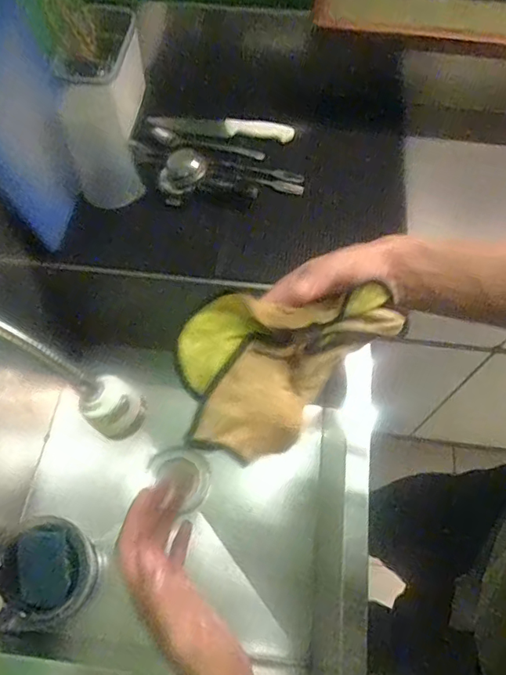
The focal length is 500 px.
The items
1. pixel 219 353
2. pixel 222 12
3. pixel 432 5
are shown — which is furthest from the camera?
pixel 222 12

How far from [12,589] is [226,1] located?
3.286 feet

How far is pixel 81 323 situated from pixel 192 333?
0.547m

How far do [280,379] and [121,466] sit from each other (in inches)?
23.58

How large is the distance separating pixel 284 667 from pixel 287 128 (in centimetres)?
88.5

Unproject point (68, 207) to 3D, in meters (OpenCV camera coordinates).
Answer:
(-0.299, -0.211, 0.804)

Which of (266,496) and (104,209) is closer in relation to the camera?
(104,209)

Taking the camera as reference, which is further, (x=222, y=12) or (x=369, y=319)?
(x=222, y=12)

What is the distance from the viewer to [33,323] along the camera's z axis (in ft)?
2.877

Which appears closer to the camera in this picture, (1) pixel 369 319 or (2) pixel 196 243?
(1) pixel 369 319

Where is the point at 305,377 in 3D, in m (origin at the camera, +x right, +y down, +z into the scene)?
(0.044, 0.034, 0.416)

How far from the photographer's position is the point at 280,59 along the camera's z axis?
3.032ft

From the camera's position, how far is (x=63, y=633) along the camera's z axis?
0.732 meters

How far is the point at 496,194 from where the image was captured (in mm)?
956

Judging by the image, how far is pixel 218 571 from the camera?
2.673ft

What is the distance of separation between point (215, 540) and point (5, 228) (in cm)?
60.1

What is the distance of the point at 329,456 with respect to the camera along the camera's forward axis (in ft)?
3.360

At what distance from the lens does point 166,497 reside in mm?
452

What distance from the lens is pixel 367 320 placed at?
413mm

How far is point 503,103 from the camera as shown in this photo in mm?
878

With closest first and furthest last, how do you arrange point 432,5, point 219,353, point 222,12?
point 219,353, point 432,5, point 222,12

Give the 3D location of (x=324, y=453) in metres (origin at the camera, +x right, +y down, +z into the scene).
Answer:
(0.148, 0.241, 1.026)

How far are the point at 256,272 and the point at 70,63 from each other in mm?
450
